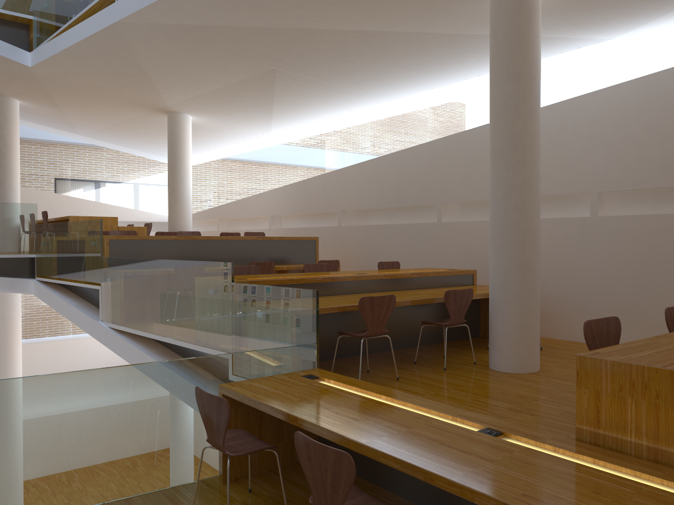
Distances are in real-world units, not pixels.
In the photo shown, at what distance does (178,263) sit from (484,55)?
419 cm

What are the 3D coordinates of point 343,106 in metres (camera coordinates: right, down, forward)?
(0.10, -2.31, 9.19)

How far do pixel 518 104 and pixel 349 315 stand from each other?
7.97ft

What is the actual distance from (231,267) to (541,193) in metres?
3.86

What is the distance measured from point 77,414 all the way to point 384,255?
614 centimetres

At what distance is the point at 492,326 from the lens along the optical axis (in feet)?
16.7

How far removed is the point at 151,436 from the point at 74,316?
4667 millimetres

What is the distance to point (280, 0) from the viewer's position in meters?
5.52

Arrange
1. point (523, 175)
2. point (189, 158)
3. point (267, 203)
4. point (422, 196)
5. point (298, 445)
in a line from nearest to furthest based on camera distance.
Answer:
point (298, 445) < point (523, 175) < point (422, 196) < point (189, 158) < point (267, 203)

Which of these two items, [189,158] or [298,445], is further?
[189,158]

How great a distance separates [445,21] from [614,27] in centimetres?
166

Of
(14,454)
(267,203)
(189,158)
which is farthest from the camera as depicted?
(267,203)

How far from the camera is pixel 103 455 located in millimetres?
3294

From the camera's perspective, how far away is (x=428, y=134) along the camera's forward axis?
8.33 metres

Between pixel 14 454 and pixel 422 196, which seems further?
pixel 422 196

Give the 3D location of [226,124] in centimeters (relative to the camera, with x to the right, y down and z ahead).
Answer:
(-208, -241, 1101)

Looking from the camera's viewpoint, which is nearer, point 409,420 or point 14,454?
point 409,420

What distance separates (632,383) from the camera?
2.39 m

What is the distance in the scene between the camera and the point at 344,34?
21.0 ft

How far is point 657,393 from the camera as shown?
2315 millimetres

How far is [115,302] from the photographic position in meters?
6.65

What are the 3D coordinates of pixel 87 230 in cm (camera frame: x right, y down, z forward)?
(-309, -27, 725)

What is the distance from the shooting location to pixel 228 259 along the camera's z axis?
8.01 metres
